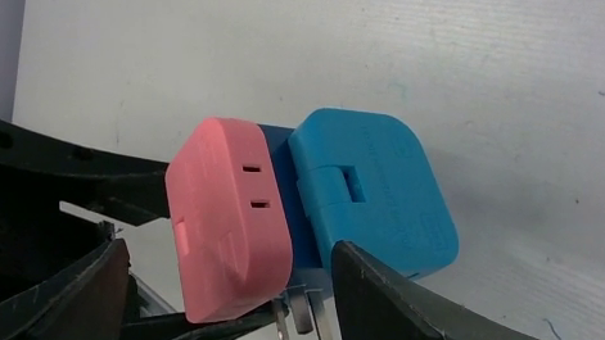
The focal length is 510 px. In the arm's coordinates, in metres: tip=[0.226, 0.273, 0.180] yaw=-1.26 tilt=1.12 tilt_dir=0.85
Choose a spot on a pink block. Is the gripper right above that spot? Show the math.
Pink block: at (233, 243)
Going straight down, the gripper lands at: (239, 249)
Offset right in the image: about -0.003 m
Offset up in the image: about 0.002 m
Image right, in the arm's axes = (cos(yaw), sin(yaw)) = (cos(-1.26), sin(-1.26)) = (0.306, -0.952)
Image up, in the arm's axes = (-sin(yaw), cos(yaw)) = (0.952, 0.306)
Move = offset right * image right + offset up * image up = -0.003 * (0.306, -0.952) + 0.002 * (0.952, 0.306) = (0.001, 0.003) m
New position = tip + move = (0.226, 0.273) + (0.001, 0.003) = (0.227, 0.276) m
Length of the move = sqrt(0.001^2 + 0.003^2) = 0.003 m
Lined up (within 0.02 m)? 0.003 < 0.02, so yes
